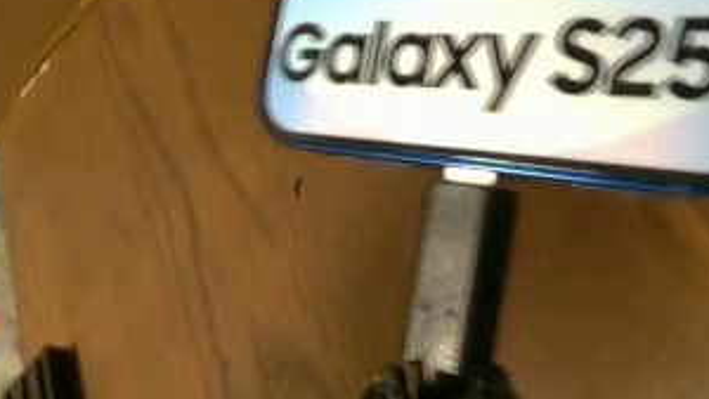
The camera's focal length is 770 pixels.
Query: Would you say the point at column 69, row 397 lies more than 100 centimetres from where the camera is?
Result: No
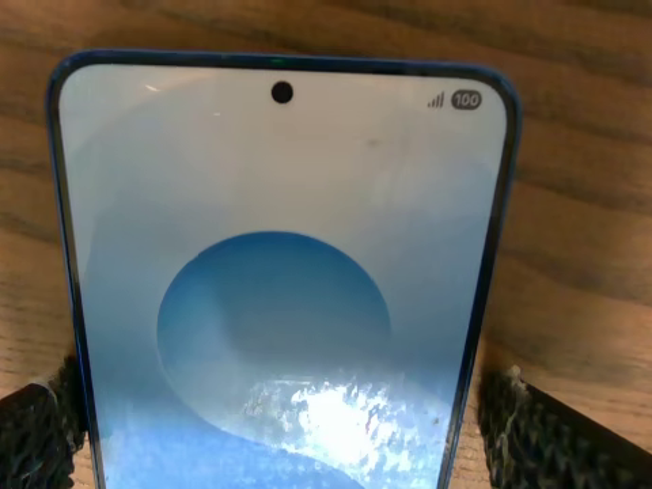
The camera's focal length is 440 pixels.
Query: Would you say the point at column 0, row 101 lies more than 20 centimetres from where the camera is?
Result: No
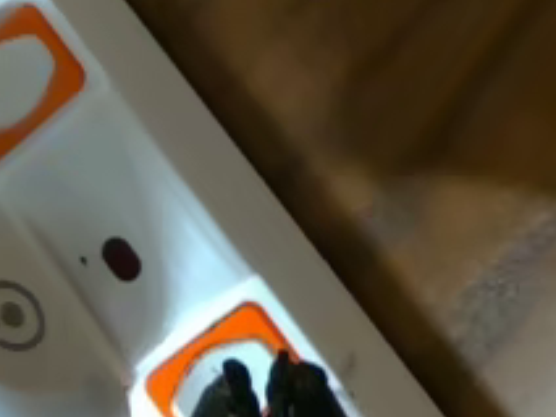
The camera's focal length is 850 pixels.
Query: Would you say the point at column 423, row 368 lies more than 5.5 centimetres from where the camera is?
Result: Yes
